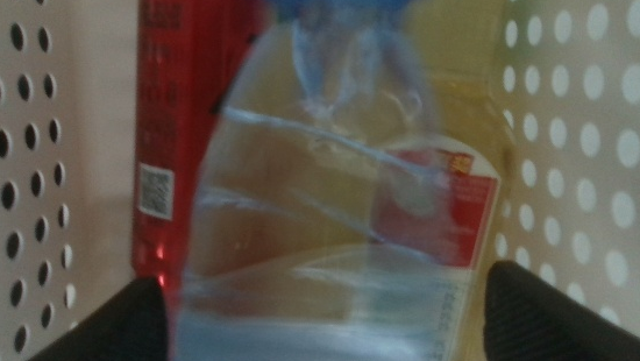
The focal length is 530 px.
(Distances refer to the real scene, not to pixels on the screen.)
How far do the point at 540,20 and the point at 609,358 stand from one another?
5.67 inches

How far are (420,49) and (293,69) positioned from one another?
0.164 ft

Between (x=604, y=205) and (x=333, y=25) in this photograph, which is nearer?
(x=604, y=205)

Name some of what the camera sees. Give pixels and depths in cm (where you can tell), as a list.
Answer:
- red can (179,104): 20.3 cm
- blue-capped water bottle (326,233)

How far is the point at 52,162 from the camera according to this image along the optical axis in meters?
0.193

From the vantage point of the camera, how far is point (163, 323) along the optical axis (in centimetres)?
11.6

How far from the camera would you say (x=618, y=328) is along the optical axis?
0.087 metres

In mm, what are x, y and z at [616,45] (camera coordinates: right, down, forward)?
(92, -42, 164)

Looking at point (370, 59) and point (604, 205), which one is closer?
point (604, 205)

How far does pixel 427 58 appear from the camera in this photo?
20.6cm

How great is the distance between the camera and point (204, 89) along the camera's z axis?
20.2cm

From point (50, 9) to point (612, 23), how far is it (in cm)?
19.1

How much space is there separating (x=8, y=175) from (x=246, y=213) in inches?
3.27

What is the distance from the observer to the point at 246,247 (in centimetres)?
21.4

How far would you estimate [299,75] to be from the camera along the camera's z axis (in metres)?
0.205

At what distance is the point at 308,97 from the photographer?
8.12 inches

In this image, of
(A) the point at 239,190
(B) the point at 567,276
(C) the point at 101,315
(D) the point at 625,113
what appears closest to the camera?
(C) the point at 101,315

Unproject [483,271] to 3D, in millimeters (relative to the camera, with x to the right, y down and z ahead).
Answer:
(67, 37, 215)
